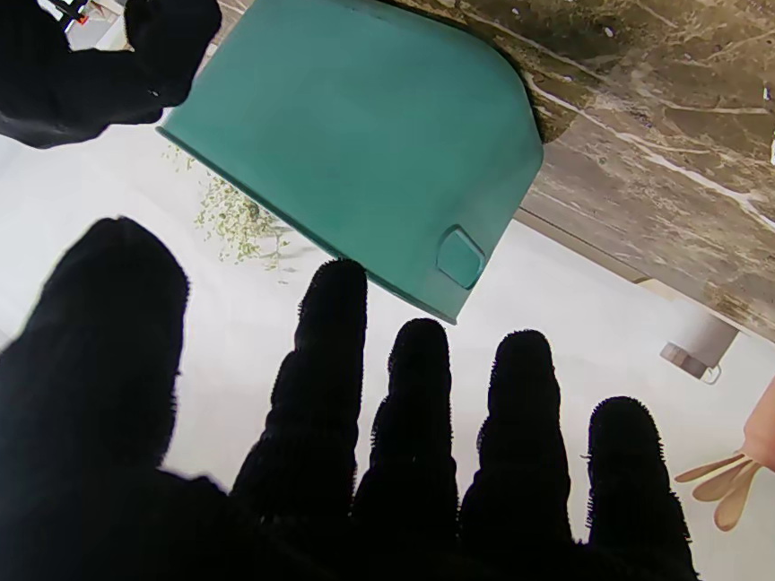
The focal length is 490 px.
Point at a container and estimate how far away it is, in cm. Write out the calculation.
Position in the image: (369, 141)
Endpoints: (302, 233), (437, 21)
Apparent size = sqrt((437 - 302)**2 + (233 - 21)**2) = 251 px
Real size ~ 14.4 cm
Depth = focal length * real size / apparent size = 490 * 14.4 / 251 = 28.1 cm
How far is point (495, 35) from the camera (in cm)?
26.7
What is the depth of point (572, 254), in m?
0.619
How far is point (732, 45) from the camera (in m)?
0.180
